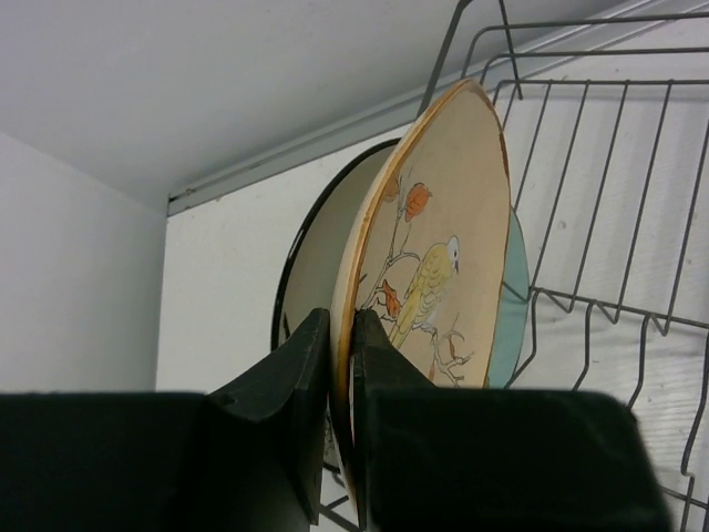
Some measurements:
How far into the scene is the pale aqua plate at pixel x=510, y=299, counting from the camera? 293mm.
how far between the grey dark-rimmed plate at pixel x=314, y=261 and the cream floral plate at pixel x=443, y=244 63mm.
In terms of depth, which comes first from the camera: the cream floral plate at pixel x=443, y=244 or the surface at x=17, y=193? The cream floral plate at pixel x=443, y=244.
Pick the nearer of the surface at x=48, y=296 and the grey dark-rimmed plate at pixel x=314, y=261. The grey dark-rimmed plate at pixel x=314, y=261.
Estimate how far from the lens the surface at x=206, y=49 is. 447mm.
